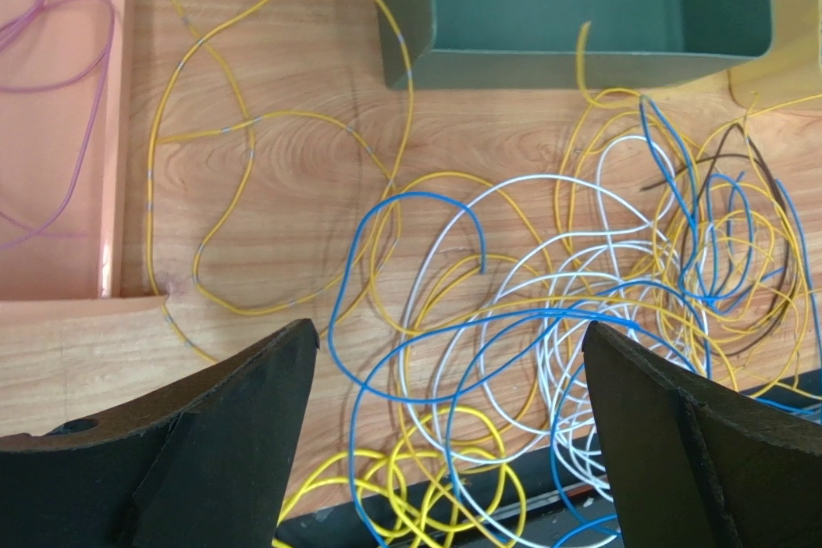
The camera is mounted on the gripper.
(1) Can you tell me which way the gripper should slide sideways to line up with the orange tray at column 51, row 277?
Solution: Left.
(2) Is the green tray at column 488, row 33 more than 0.32 m distant from the gripper fingertips along a straight line? Return a boolean.
Solution: False
(3) Relative to where the green tray at column 488, row 33 is in the frame, is the orange tray at column 51, row 277 up or down?
Solution: Down.
